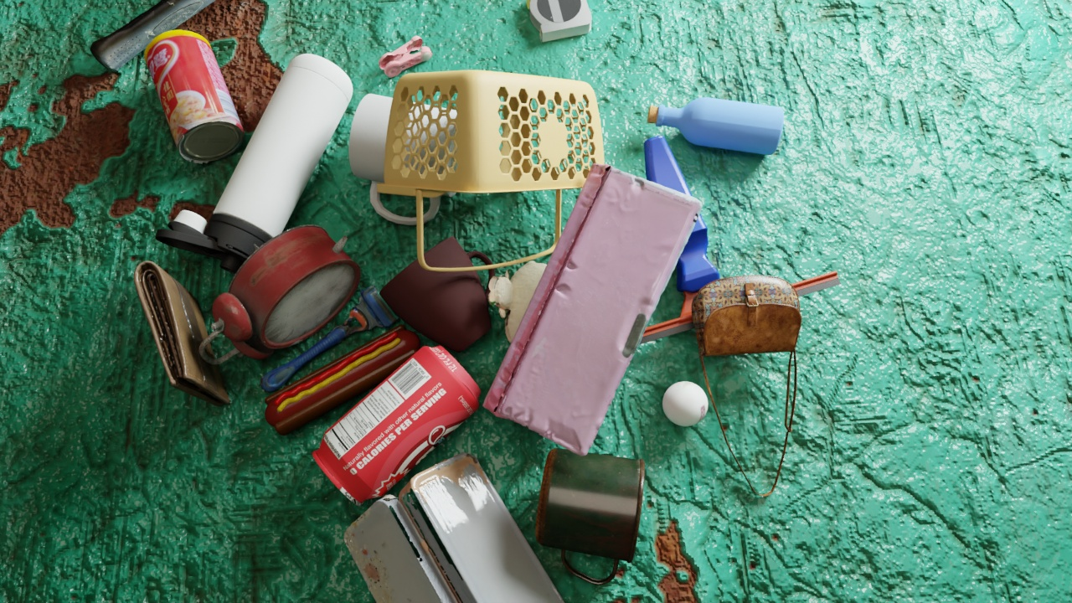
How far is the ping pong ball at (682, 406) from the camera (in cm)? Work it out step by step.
Opposite edges: (661, 403), (709, 403)
Real size ≈ 4.2 cm
Size in pixels = 709 - 661 = 48 px
Focal length ≈ 770 px
Distance = focal length · real size / size in pixels = 770 · 4.2 / 48 = 67.4 cm
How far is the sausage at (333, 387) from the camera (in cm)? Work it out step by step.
Opposite edges: (267, 421), (419, 337)
Real size ≈ 15.9 cm
Size in pixels = √((419 - 267)² + (421 - 337)²) = 174 px
Distance = focal length · real size / size in pixels = 770 · 15.9 / 174 = 70.4 cm
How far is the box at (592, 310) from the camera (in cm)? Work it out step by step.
Opposite edges: (649, 181), (535, 431)
Real size ≈ 23.1 cm
Size in pixels = √((649 - 535)² + (431 - 181)²) = 275 px
Distance = focal length · real size / size in pixels = 770 · 23.1 / 275 = 64.7 cm
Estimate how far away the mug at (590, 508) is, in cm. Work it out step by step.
Opposite edges: (609, 454), (591, 583)
Real size ≈ 11.0 cm
Size in pixels = √((609 - 591)² + (583 - 454)²) = 130 px
Distance = focal length · real size / size in pixels = 770 · 11.0 / 130 = 65.2 cm
